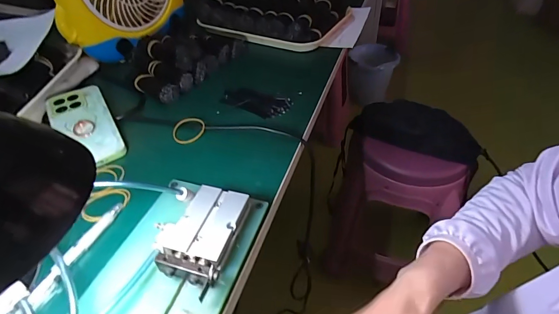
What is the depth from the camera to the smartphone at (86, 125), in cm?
46.3
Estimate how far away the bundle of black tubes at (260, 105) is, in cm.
51.7
